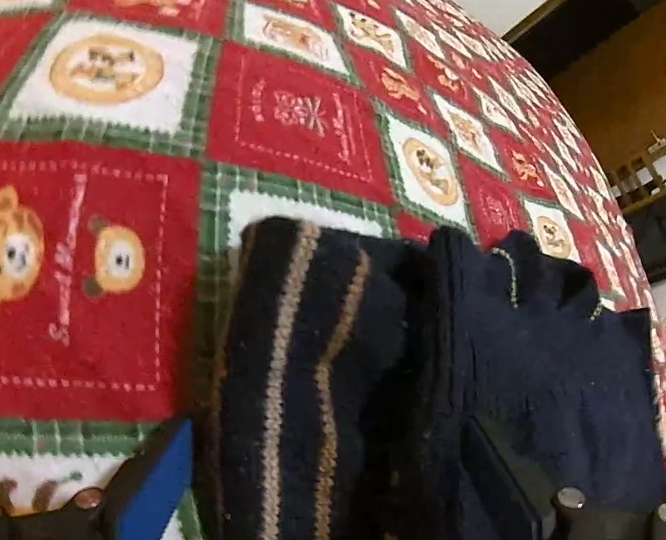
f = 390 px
Q1. Give the pixel coordinates of a navy knit sweater.
A1. [546, 391]

Q2. which of the spot at [202, 456] and the spot at [644, 341] does the camera see from farther away
A2. spot at [644, 341]

